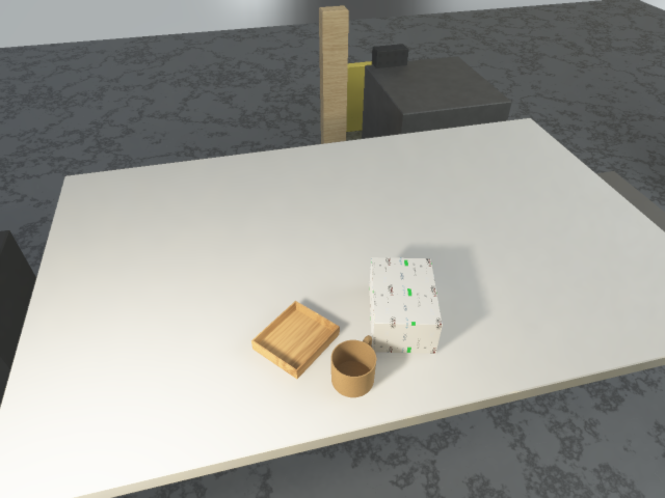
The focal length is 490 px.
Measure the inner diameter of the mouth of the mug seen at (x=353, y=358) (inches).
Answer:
Around 2.6 inches.
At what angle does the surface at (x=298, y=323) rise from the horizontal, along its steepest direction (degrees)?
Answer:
Around 0 deg.
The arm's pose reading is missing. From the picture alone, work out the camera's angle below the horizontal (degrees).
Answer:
Around 42 deg.
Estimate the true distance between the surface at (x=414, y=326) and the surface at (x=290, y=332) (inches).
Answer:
Around 8.7 inches.
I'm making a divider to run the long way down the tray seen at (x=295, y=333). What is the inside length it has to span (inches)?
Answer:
Around 4.3 inches.
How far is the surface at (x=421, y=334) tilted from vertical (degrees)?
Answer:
Around 0 deg.
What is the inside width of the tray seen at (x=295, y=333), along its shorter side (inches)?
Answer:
Around 3.8 inches.
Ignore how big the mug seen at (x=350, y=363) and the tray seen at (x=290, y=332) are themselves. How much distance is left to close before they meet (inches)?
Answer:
Around 1.4 inches.
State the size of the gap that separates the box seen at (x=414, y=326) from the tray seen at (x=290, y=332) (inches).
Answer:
Around 2.2 inches.
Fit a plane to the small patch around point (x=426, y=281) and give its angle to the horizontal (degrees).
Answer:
Around 0 deg.
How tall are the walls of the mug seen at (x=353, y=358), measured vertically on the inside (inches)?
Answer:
Around 2.1 inches.
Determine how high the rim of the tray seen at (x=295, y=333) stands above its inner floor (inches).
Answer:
Around 0.8 inches.
